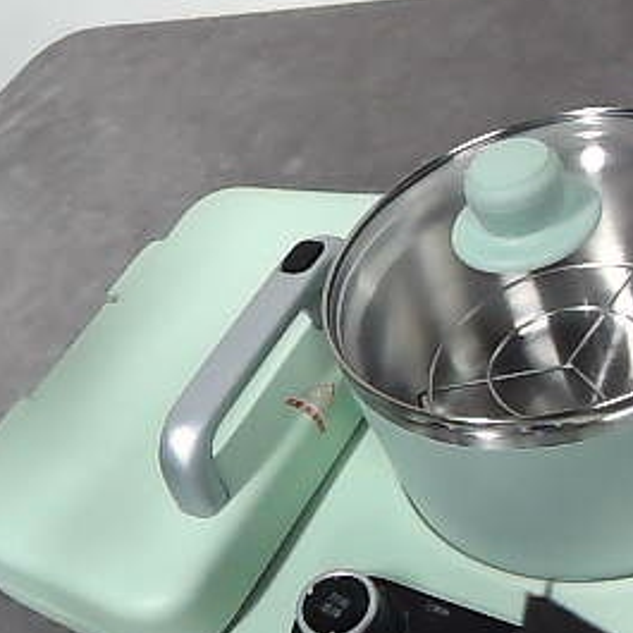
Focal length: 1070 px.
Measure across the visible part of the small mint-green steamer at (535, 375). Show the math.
Physical size ≈ 17.3 cm
Edges: (501, 566), (583, 110)
Size in pixels = sqrt((583 - 501)^2 + (566 - 110)^2) = 463 px
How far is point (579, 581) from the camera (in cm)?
38.8
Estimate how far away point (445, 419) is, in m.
0.355
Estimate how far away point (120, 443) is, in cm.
50.0
